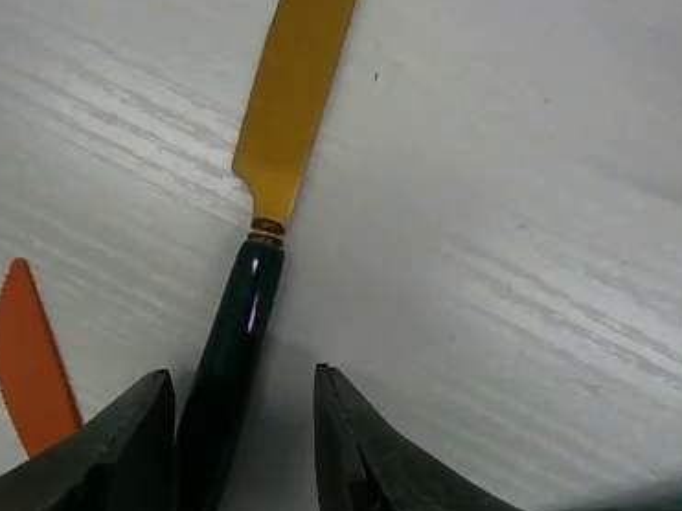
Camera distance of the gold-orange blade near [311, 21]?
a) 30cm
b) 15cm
b)
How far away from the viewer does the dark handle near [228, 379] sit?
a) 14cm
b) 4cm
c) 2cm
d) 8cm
a)
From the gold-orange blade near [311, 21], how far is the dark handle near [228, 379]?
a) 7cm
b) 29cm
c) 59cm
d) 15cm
a)
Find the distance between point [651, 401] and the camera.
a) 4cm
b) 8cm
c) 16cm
c)
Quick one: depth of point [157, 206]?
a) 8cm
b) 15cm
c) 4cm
b)
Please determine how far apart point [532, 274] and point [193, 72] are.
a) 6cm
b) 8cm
b)
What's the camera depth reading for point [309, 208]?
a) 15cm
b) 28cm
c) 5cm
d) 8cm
a)
